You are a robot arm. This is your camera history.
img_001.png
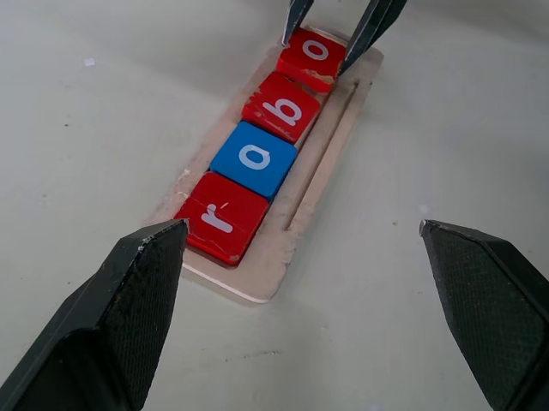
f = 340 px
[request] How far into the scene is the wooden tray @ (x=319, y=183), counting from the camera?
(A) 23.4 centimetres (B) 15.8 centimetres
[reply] B
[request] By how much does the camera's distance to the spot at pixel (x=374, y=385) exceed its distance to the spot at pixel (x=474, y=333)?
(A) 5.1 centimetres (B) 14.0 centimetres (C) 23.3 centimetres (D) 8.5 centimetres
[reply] A
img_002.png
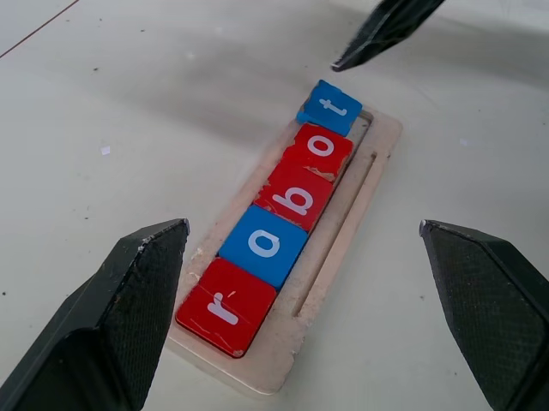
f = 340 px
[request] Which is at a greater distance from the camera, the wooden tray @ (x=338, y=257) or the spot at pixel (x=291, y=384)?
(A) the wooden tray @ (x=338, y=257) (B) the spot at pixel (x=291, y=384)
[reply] A
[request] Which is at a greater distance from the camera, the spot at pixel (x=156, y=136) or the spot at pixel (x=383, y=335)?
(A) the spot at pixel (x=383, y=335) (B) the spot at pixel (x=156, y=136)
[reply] B
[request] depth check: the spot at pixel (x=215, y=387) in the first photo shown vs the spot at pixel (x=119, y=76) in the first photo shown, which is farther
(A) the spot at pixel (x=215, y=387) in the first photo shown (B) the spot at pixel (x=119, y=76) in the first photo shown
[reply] B
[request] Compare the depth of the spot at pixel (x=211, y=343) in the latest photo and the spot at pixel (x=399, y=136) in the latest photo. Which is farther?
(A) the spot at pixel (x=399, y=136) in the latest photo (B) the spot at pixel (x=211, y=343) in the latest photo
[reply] A
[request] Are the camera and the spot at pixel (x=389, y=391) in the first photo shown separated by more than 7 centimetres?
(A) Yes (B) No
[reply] A
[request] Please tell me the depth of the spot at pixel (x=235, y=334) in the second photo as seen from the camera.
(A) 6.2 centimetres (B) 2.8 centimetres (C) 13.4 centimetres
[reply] C
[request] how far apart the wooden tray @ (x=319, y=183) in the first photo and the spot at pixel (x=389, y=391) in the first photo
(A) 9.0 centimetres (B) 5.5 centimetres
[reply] A
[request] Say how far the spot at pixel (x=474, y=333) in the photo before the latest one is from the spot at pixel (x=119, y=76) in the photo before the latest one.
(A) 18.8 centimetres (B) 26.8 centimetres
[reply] A
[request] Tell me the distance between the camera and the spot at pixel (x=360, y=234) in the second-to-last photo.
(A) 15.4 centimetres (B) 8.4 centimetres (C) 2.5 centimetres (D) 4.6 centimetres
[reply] A
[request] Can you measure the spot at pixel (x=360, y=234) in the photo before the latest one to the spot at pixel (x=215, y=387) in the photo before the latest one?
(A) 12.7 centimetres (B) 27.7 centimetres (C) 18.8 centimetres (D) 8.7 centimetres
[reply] D
